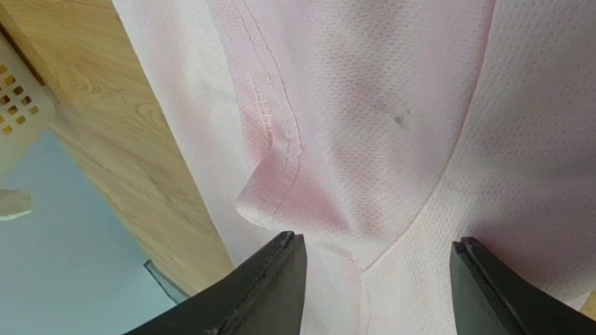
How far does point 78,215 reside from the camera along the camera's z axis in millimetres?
871

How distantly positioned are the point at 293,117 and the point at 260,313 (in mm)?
100

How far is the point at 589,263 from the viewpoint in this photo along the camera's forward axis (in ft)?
0.411

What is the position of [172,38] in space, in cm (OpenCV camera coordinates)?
(-4.6, -4.9, 22.6)

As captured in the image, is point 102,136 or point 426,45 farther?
point 102,136

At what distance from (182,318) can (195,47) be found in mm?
146

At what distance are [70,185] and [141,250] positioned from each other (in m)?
0.156

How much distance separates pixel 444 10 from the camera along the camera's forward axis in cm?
11.3

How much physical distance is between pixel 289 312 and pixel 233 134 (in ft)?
0.425

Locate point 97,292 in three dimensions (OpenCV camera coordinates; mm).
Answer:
(-298, 189, 917)

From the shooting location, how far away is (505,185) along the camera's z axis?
0.128 m

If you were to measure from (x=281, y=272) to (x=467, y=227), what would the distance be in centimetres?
5.5

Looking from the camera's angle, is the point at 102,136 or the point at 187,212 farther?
the point at 102,136

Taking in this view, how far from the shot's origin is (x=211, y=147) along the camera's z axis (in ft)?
0.885

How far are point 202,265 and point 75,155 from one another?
237 millimetres

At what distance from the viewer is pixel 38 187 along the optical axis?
827 millimetres

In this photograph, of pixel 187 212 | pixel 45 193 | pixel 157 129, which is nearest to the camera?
pixel 157 129

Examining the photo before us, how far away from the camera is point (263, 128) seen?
216 millimetres

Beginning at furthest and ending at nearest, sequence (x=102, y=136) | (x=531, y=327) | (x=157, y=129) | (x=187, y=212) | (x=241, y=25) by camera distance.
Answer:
(x=102, y=136), (x=187, y=212), (x=157, y=129), (x=241, y=25), (x=531, y=327)

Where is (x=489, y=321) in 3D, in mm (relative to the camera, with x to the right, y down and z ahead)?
(31, 25, 91)

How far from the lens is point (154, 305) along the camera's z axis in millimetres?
983

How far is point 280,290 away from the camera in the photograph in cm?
11.7

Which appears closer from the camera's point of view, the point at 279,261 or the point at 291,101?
the point at 279,261
